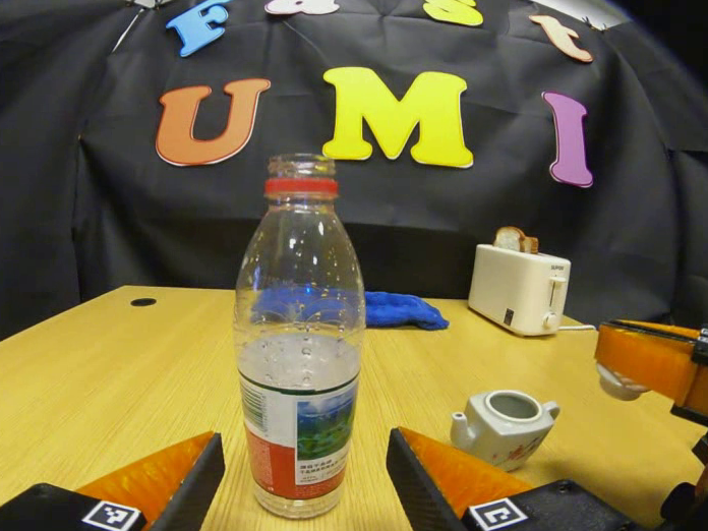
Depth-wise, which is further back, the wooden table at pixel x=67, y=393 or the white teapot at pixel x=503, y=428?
The wooden table.

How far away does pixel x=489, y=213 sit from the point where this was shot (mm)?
694 millimeters.

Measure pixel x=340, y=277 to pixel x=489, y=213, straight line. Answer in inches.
26.5 inches.

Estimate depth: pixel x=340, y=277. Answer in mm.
117 millimeters.

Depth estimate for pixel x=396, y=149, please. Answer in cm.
68.6 centimeters.

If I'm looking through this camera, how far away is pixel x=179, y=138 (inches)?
26.2 inches.

